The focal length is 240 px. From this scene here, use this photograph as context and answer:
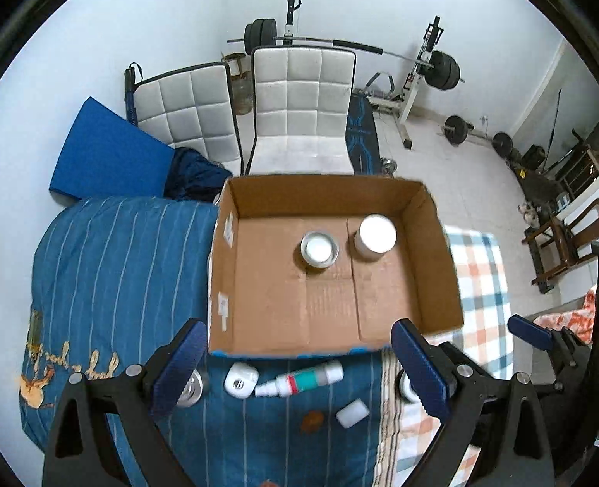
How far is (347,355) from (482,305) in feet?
1.04

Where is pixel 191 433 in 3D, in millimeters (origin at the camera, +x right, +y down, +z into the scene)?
(-174, 301, 260)

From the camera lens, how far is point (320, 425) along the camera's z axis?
288mm

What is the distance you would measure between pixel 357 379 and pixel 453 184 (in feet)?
5.72

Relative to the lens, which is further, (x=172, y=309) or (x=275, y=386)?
(x=172, y=309)

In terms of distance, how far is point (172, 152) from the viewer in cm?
75.1

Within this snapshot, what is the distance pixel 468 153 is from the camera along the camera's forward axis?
5.716ft

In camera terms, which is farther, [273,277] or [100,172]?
[100,172]

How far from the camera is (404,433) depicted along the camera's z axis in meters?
0.28

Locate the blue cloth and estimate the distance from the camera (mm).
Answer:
(114,268), 359 mm

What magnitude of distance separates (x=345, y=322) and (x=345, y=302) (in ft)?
0.10

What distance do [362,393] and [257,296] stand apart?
9.15 inches

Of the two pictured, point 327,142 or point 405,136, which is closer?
point 327,142

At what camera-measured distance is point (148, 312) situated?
0.34 metres

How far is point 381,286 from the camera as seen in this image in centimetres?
38.7

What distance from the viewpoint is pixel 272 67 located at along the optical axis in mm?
702

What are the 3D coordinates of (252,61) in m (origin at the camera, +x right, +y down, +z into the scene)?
(-0.169, -0.673, 0.675)

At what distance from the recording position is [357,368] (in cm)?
33.1
